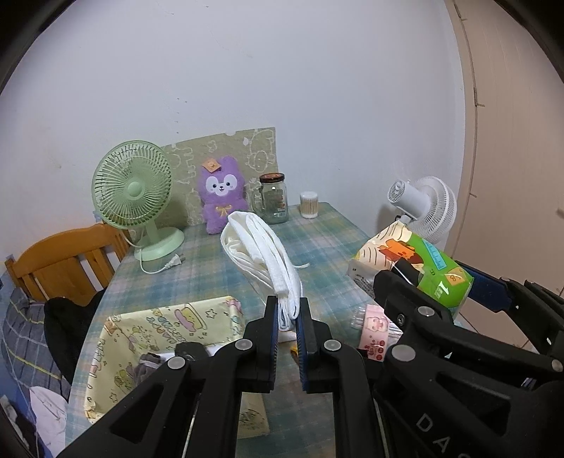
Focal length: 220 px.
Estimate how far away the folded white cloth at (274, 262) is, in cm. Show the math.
Real size ≈ 2.4 cm
Endpoints: (251, 279), (287, 254)
Apparent size = √((287 − 251)² + (279 − 254)²) = 44 px
Depth = focal length × real size / apparent size = 220 × 2.4 / 44 = 12.0 cm
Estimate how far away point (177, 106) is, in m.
0.49
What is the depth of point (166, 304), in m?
0.38
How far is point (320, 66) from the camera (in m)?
0.53
